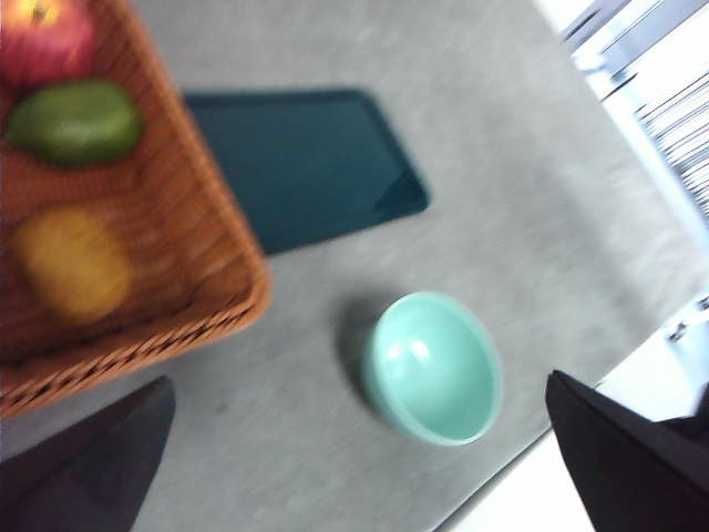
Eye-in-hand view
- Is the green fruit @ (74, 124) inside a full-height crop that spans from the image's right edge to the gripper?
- No.
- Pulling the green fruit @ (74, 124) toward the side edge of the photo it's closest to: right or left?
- Left.
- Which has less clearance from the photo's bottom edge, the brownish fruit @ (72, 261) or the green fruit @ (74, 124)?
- The brownish fruit.
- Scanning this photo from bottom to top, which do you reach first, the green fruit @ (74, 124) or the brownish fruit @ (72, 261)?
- The brownish fruit.
